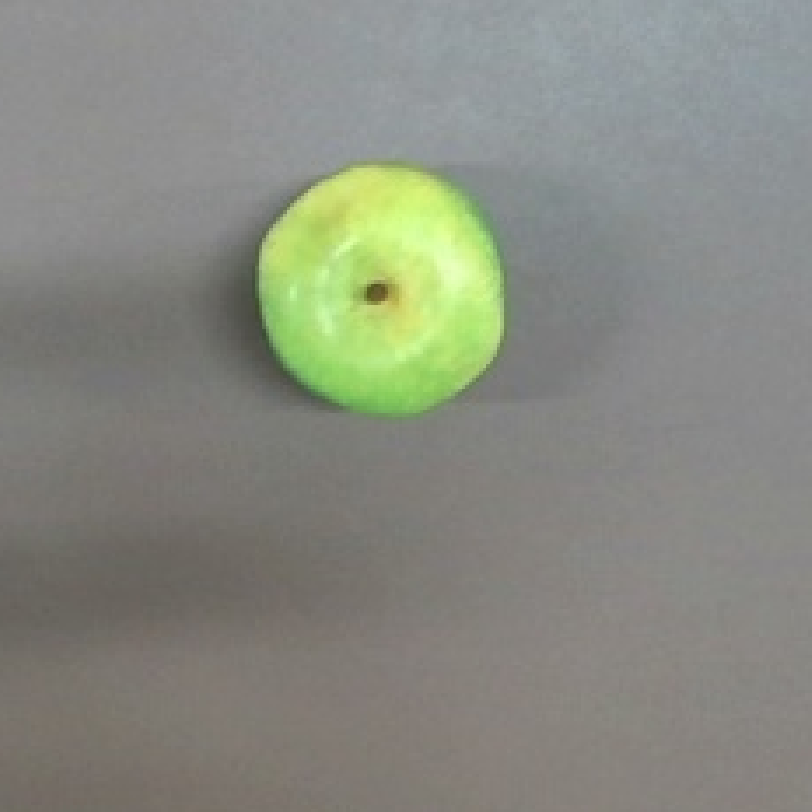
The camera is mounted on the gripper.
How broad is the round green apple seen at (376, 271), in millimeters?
72
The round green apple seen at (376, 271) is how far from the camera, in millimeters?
402
